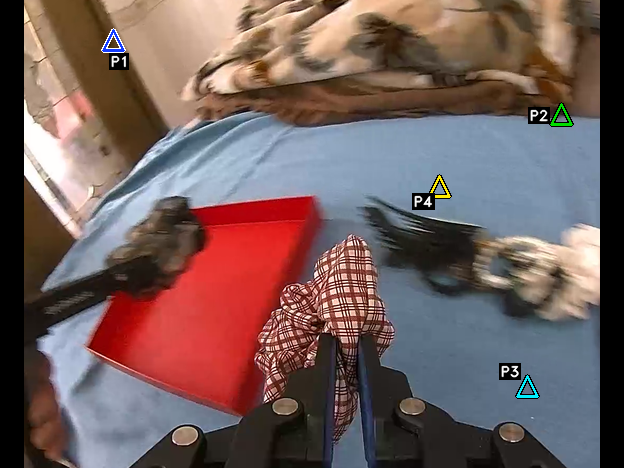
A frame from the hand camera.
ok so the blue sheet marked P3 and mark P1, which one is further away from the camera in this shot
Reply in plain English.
I'd go with mark P1.
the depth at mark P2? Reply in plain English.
Depth: 15.3 in.
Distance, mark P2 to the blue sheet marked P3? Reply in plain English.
approx 18.0 in
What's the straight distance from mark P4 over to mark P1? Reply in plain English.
About 51.5 in apart.
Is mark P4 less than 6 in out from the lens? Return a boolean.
false
